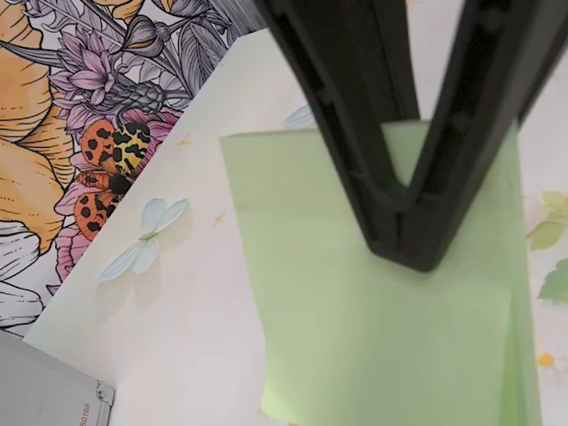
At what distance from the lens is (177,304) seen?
0.434 m

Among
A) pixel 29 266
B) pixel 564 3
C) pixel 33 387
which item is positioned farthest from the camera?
pixel 29 266

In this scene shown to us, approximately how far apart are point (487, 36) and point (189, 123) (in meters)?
0.639

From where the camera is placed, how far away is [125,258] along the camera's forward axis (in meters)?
0.547

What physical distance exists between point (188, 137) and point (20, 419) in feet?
1.258

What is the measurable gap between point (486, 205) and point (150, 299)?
422 mm

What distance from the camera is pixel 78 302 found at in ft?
1.798

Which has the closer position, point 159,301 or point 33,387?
point 33,387

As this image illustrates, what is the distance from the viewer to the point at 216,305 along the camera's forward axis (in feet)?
1.315

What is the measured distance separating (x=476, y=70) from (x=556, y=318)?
20.1cm

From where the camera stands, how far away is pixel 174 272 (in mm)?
473

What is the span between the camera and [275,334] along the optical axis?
5.59 inches

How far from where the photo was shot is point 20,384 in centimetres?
34.9

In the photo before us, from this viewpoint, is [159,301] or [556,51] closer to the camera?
[556,51]

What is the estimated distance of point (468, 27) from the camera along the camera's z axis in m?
0.061

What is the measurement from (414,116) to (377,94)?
11mm

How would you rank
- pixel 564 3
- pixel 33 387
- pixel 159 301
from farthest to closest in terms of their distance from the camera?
pixel 159 301 > pixel 33 387 > pixel 564 3

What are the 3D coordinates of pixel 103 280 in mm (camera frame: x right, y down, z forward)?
(-181, 70, 546)

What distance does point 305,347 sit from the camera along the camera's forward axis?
0.131 metres

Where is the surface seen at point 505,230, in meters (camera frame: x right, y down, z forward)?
(0.040, 0.003, 0.083)

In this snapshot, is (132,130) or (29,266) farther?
(132,130)

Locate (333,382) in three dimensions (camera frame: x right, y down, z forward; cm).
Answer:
(1.3, 4.0, 11.9)

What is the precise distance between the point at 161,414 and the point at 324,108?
0.324 meters
